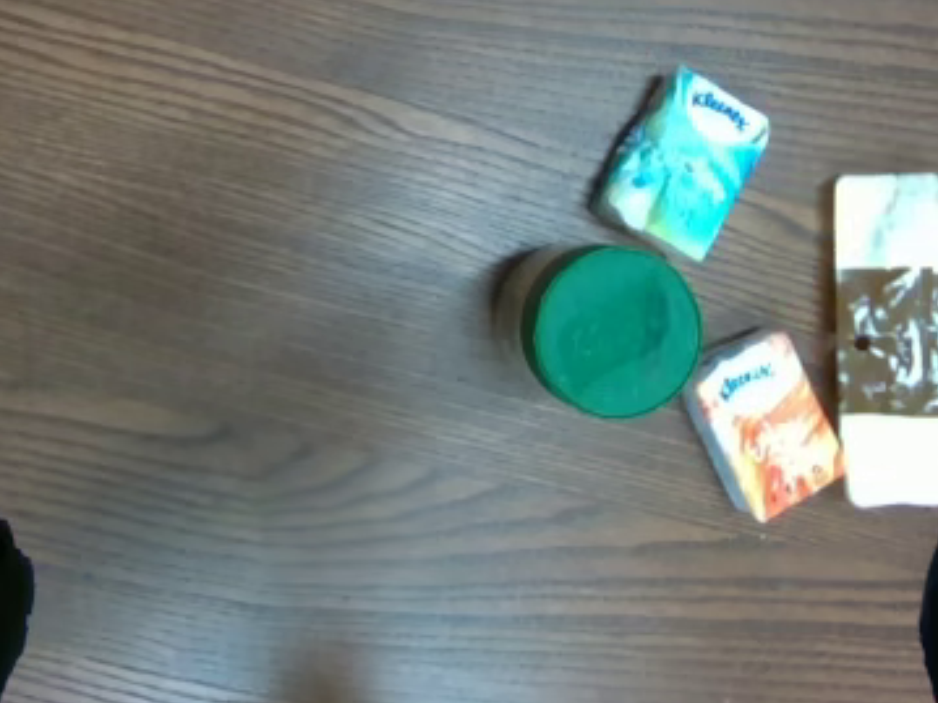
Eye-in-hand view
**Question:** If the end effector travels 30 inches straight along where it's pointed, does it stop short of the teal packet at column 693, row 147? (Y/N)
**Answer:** N

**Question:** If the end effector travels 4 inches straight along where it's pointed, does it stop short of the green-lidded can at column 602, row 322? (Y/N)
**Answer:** Y

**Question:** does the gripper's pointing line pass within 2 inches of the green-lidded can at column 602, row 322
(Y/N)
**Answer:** N

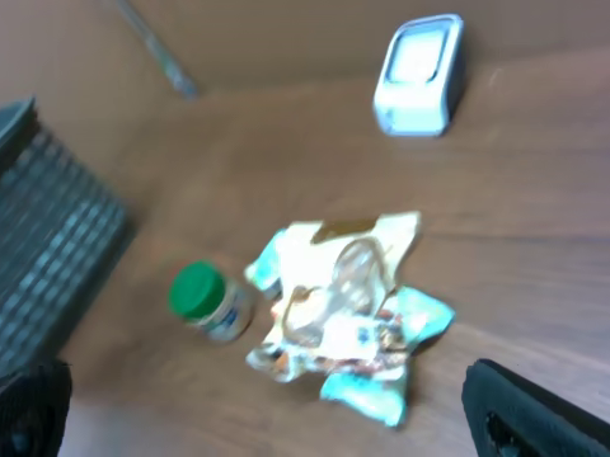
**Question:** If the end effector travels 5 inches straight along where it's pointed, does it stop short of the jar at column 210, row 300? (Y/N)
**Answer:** Y

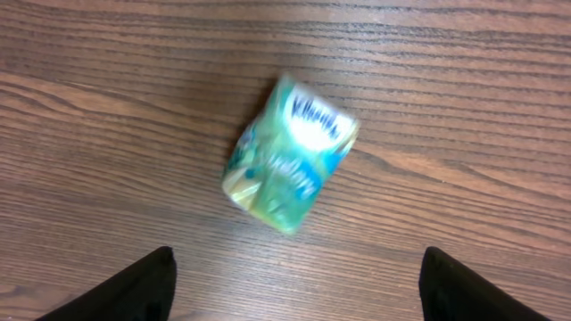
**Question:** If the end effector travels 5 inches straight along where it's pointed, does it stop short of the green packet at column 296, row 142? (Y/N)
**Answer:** N

